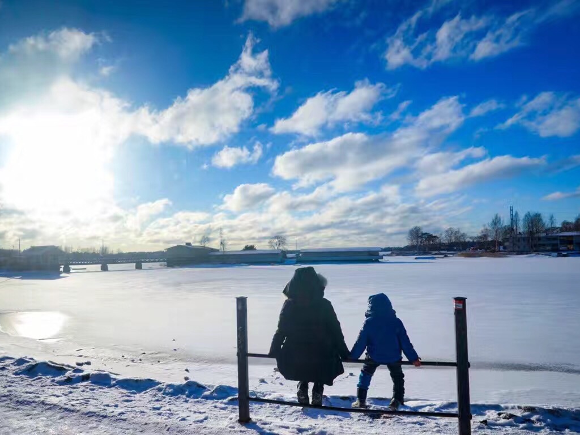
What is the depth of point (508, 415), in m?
4.39
